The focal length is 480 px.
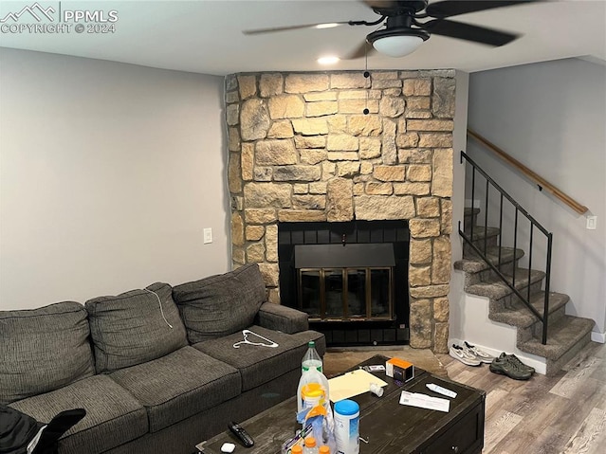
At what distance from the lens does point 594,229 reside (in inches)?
165

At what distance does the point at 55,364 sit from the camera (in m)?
2.52

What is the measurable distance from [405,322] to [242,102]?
7.24ft

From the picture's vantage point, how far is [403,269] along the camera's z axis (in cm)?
393

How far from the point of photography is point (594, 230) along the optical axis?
4202mm

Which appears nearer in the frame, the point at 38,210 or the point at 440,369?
the point at 38,210

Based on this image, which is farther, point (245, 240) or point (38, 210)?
point (245, 240)

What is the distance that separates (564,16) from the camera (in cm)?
228

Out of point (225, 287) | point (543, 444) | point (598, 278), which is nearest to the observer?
point (543, 444)

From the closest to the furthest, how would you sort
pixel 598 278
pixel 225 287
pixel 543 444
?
1. pixel 543 444
2. pixel 225 287
3. pixel 598 278

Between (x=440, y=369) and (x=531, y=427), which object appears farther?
(x=440, y=369)

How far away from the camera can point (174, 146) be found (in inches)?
142

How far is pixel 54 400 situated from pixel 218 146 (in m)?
2.21

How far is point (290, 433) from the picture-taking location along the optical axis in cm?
208

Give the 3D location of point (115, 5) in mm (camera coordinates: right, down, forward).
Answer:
(-783, -926, 2007)

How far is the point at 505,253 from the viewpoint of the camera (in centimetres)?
453

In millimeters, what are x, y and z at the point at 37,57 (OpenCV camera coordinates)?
(-1583, -1012, 2868)

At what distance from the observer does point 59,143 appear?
9.87 ft

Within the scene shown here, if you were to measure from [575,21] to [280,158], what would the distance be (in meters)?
2.10

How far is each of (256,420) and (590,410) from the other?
233 centimetres

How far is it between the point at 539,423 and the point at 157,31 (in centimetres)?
319

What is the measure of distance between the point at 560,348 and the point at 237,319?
2.47m

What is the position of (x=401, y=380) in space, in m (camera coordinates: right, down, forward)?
(0.51, 0.80, 2.49)
